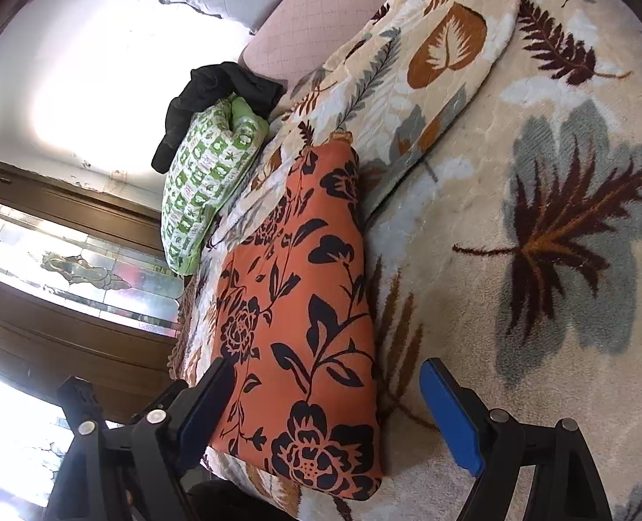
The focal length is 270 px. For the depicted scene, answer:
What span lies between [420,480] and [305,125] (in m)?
0.493

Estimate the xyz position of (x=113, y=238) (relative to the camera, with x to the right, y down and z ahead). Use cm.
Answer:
(-98.7, -12.7, 102.6)

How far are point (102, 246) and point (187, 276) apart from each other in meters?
0.600

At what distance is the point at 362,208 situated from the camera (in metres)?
0.245

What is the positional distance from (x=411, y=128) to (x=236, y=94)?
603 mm

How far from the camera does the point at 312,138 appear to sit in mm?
418

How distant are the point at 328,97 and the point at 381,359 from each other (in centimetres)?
43.1

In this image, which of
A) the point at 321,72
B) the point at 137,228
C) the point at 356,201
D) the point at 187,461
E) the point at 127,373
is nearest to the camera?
the point at 187,461

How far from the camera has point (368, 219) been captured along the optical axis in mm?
238

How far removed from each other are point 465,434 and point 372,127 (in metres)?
0.307

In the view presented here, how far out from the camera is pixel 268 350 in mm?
190

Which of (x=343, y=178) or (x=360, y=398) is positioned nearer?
(x=360, y=398)

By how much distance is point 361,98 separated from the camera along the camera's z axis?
333 mm

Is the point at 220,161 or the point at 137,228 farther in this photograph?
the point at 137,228

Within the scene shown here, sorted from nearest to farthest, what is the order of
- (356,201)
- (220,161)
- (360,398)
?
(360,398), (356,201), (220,161)

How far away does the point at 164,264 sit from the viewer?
1.165 meters

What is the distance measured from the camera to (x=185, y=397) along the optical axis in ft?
0.251

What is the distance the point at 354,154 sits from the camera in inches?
9.54

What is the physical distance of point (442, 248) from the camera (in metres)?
0.166

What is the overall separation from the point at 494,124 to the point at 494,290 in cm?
12.6

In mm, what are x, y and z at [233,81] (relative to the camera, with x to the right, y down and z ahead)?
(-221, -464, 565)

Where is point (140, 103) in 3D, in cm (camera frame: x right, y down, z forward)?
(-71.3, -64.5, 78.3)
